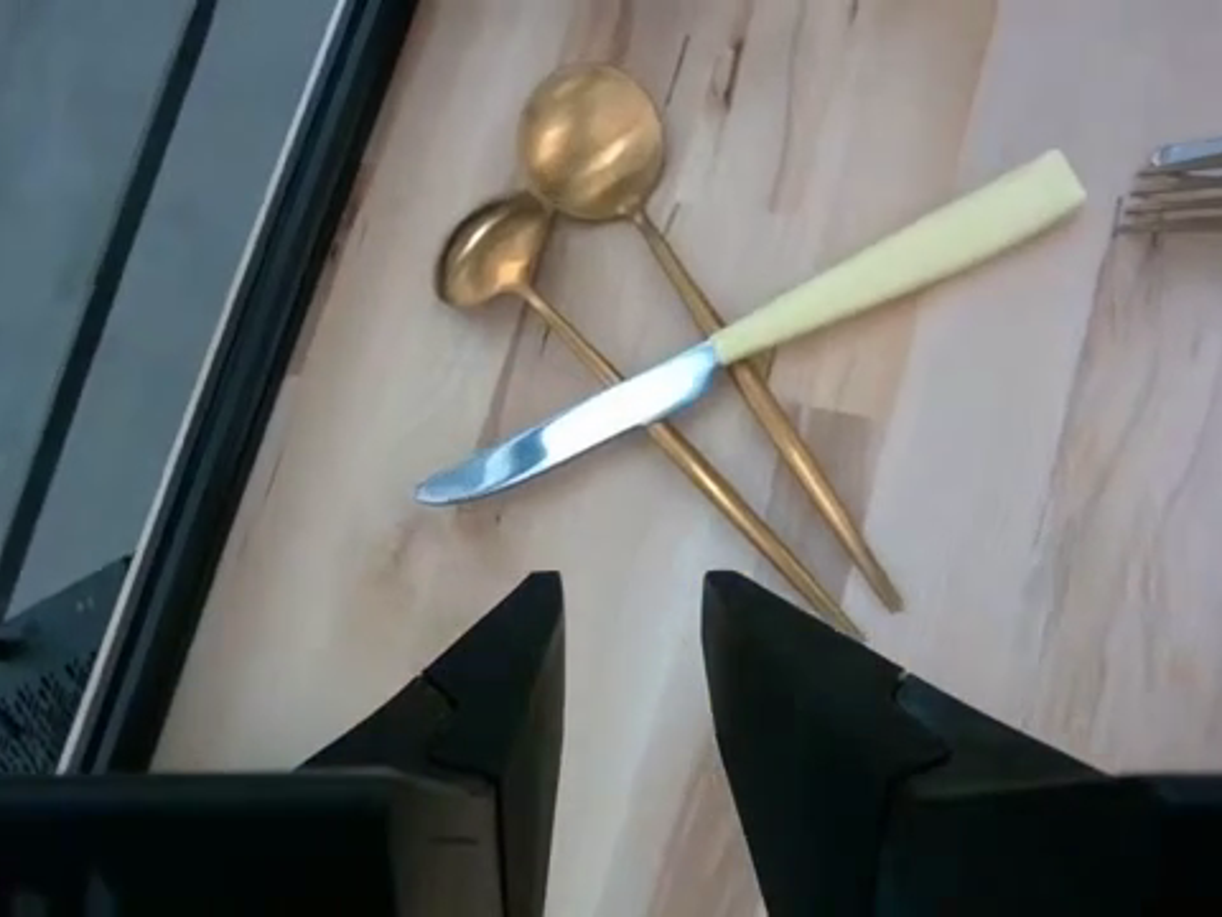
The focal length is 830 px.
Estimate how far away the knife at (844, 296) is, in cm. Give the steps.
Physical size ≈ 21.4 cm
Opposite edges: (451, 504), (1073, 176)
Size in pixels = √((1073 - 451)² + (504 - 176)²) = 703 px
Depth = focal length × physical size / size in pixels = 830 × 21.4 / 703 = 25.3 cm
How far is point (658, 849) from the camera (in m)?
0.242
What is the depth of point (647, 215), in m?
0.288
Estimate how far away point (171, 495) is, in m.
0.318
